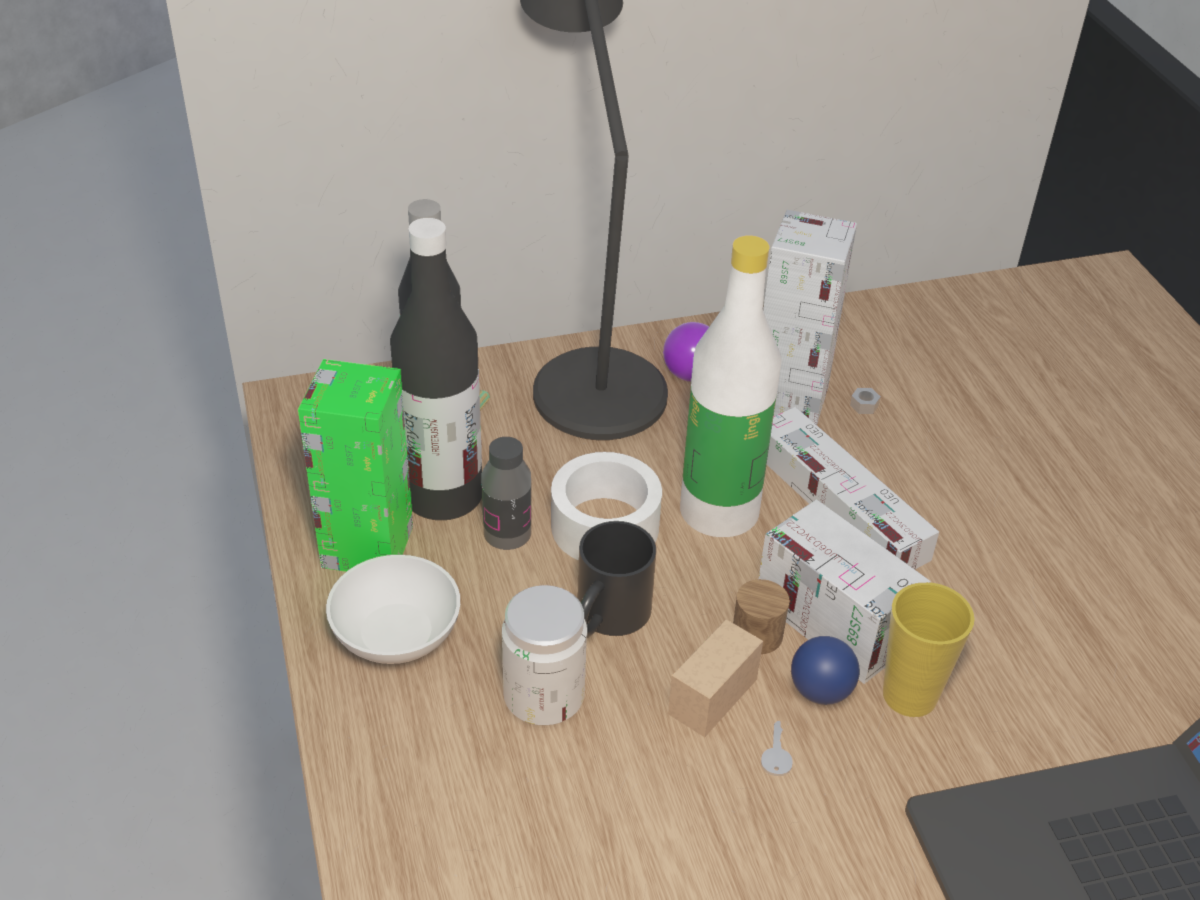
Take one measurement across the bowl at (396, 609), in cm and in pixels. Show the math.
Real span ≈ 11.2 cm
Opposite edges: (326, 609), (458, 609)
Apparent span = 458 − 326 = 132 px
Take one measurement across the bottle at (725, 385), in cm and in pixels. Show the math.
Real span ≈ 7.4 cm
Opposite edges: (691, 381), (776, 391)
Apparent span = √((776 − 691)² + (391 − 381)²) = 86 px
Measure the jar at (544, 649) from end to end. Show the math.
Real span ≈ 11.6 cm
Opposite edges: (544, 585), (544, 724)
Apparent span = 724 − 585 = 139 px
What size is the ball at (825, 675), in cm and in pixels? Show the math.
Real span ≈ 5.5 cm
Opposite edges: (825, 636), (825, 704)
Apparent span = 704 − 636 = 68 px
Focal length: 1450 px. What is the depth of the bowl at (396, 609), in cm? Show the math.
Distance from the camera = focal length × real span ÷ apparent span = 1450 × 11.2 ÷ 132 = 123.0 cm
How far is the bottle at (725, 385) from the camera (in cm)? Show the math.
Distance from the camera = focal length × real span ÷ apparent span = 1450 × 7.4 ÷ 86 = 124.8 cm
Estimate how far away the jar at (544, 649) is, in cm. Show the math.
Distance from the camera = focal length × real span ÷ apparent span = 1450 × 11.6 ÷ 139 = 121.0 cm
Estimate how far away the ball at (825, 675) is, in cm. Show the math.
Distance from the camera = focal length × real span ÷ apparent span = 1450 × 5.5 ÷ 68 = 117.3 cm
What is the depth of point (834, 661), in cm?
117.9
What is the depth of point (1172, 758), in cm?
116.9
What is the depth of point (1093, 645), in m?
1.270
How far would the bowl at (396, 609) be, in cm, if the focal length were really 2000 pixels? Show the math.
Distance from the camera = focal length × real span ÷ apparent span = 2000 × 11.2 ÷ 132 = 169.7 cm
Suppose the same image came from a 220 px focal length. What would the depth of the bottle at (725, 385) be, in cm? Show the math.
Distance from the camera = focal length × real span ÷ apparent span = 220 × 7.4 ÷ 86 = 18.9 cm
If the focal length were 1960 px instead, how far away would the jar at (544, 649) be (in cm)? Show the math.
Distance from the camera = focal length × real span ÷ apparent span = 1960 × 11.6 ÷ 139 = 163.6 cm
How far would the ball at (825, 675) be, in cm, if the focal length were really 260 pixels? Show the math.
Distance from the camera = focal length × real span ÷ apparent span = 260 × 5.5 ÷ 68 = 21.0 cm
